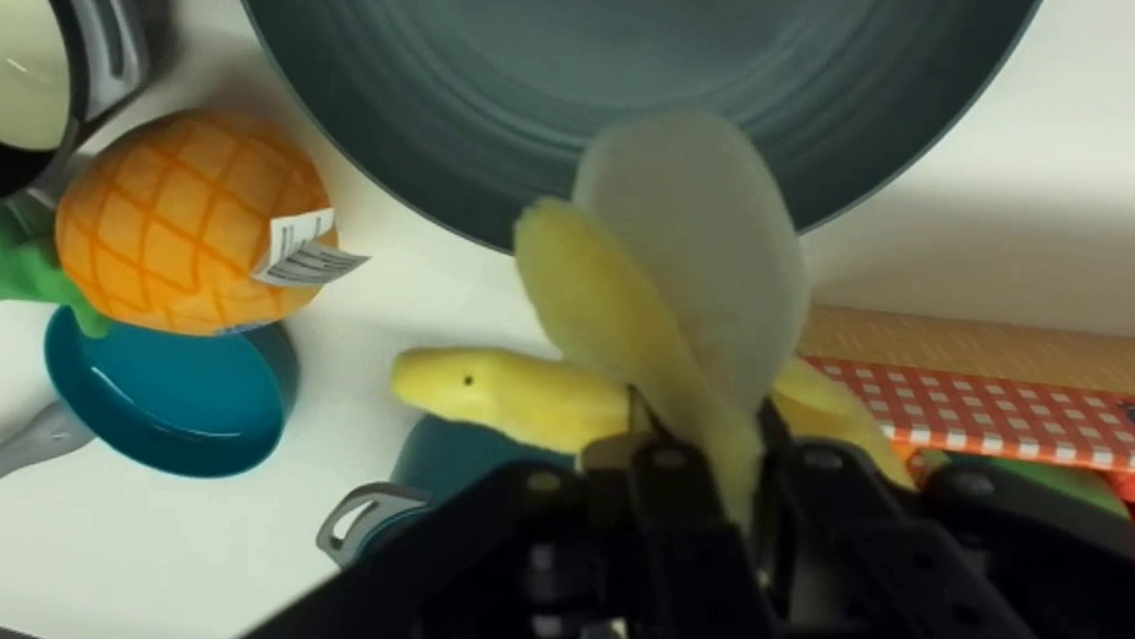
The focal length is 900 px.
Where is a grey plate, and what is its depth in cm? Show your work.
Position in the image: (502, 5)
Edges: (273, 55), (1004, 55)
Span in pixels = 1004 - 273 = 731 px
Physical span ≈ 24.0 cm
Distance from the camera = focal length · physical span / span in pixels = 900 · 24.0 / 731 = 29.5 cm
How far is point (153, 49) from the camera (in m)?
0.340
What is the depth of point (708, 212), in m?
0.147
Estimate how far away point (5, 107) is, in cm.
33.1
